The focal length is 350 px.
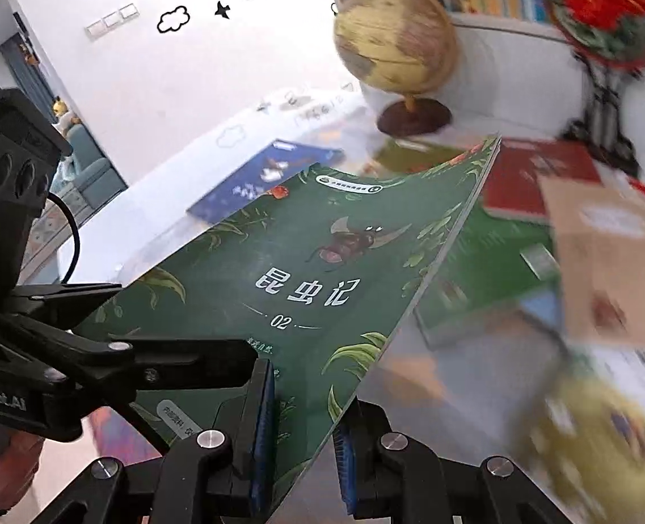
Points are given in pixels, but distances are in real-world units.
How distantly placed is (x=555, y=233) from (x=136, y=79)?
5.373 feet

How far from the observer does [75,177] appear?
1.36m

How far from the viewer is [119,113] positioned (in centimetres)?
127.5

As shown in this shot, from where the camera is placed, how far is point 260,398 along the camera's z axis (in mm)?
91

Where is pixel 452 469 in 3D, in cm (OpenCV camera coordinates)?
(3.2, 4.9, 6.9)

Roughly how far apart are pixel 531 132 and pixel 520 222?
0.28 metres

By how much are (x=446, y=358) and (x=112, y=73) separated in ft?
5.38

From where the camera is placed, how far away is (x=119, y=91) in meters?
1.23

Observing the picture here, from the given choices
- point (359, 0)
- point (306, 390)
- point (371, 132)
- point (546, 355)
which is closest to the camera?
point (306, 390)

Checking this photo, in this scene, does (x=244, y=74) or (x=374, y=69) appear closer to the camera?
(x=374, y=69)

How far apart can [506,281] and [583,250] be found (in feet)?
0.30

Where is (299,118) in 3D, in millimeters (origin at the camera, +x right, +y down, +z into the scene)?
(-45, -314, 715)

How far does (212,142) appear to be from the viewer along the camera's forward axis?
2.497 ft

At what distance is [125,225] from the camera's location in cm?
58.6

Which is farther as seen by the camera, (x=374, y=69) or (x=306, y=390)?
(x=374, y=69)

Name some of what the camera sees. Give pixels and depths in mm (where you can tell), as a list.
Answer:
- red book (542, 182): 345 mm
- tan book (616, 256)

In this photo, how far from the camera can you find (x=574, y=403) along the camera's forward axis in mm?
191

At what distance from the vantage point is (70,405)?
0.09 metres
